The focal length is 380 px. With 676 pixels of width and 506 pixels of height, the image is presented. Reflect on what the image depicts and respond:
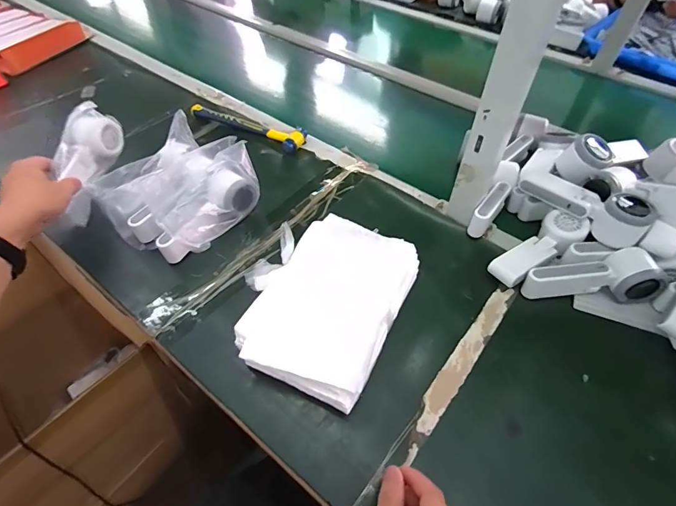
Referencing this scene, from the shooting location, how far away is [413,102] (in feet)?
6.827

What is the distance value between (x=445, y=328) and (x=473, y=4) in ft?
3.408

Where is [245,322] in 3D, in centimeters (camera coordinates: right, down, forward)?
(-10.4, 8.0, 42.7)

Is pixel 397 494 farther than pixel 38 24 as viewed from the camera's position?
No

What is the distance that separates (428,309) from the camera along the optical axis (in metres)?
0.505

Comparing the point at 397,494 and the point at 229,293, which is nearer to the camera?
the point at 397,494

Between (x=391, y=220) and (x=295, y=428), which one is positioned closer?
(x=295, y=428)

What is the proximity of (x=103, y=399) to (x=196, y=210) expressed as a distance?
300 mm

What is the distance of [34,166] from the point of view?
50.3cm

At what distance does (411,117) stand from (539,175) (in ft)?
5.525

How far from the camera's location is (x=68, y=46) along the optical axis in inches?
37.87

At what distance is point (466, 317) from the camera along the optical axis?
483 mm

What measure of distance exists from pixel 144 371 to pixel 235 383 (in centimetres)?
22.4

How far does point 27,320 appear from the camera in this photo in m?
0.878

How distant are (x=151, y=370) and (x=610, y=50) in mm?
1181

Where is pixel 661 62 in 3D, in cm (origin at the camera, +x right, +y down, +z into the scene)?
(76.4, -44.7, 90.3)

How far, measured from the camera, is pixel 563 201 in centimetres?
52.4

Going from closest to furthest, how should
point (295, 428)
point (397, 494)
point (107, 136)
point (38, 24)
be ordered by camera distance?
point (397, 494) < point (295, 428) < point (107, 136) < point (38, 24)

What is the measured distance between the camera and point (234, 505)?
552mm

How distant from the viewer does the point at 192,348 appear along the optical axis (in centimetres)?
46.1

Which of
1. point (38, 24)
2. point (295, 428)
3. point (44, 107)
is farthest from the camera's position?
point (38, 24)

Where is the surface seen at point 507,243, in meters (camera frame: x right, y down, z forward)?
(0.253, -0.012, 0.560)

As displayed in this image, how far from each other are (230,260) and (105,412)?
29.1 cm
